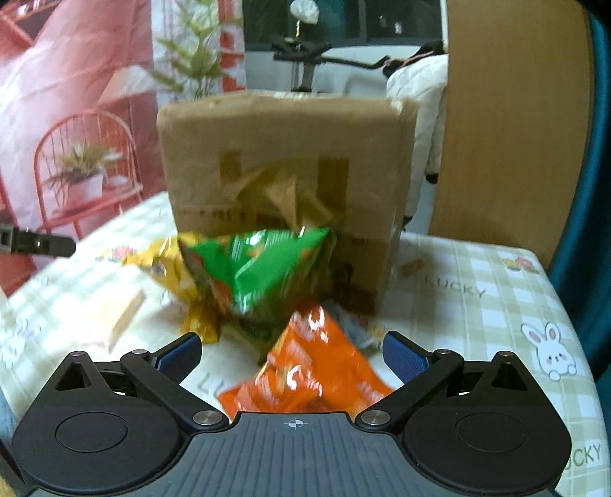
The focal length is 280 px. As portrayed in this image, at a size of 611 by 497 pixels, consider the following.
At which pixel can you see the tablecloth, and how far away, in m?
(477, 314), 0.302 m

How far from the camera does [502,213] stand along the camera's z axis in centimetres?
47.5

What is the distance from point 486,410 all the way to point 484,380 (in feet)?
0.05

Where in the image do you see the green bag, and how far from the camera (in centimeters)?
[264, 268], 21.6 centimeters

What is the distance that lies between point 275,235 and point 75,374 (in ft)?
0.60

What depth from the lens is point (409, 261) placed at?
1.306ft

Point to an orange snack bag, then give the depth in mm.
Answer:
(309, 367), 176 mm

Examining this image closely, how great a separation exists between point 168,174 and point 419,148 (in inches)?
25.49

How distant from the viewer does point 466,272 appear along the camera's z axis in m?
0.37

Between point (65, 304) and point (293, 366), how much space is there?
38.7 cm

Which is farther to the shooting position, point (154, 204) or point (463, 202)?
point (154, 204)

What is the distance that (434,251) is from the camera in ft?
1.38

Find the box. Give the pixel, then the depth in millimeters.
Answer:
(283, 164), 258 millimeters

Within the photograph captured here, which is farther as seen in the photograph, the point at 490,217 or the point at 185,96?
the point at 185,96

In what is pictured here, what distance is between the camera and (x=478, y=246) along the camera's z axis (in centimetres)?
43.9

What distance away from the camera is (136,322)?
1.021 ft

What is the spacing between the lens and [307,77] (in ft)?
3.62

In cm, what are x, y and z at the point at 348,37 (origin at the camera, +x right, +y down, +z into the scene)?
(30.7, -131.9, 122.3)

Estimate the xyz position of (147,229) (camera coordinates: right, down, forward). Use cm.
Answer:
(-29.9, -7.6, 52.1)

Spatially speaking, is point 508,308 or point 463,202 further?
point 463,202

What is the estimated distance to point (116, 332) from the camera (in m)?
0.29
